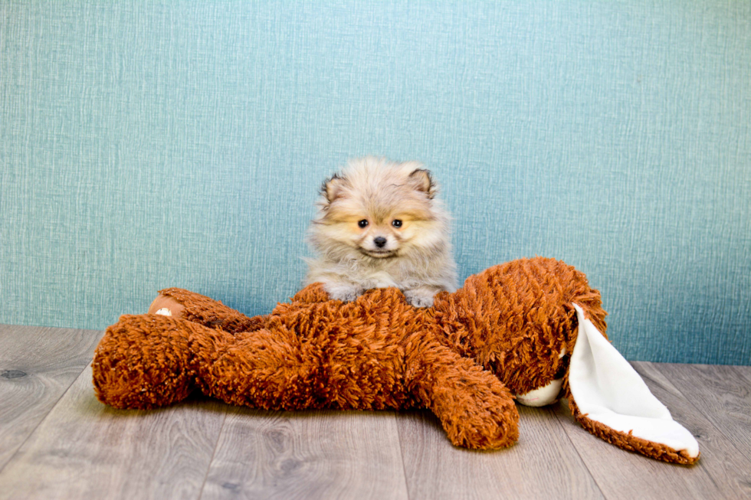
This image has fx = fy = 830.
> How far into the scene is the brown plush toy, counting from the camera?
80.2 centimetres or so.
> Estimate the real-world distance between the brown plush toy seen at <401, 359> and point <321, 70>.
About 39.2 centimetres.
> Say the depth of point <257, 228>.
Approximately 102.8 centimetres.
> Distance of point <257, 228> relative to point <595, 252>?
roughly 42.5 centimetres
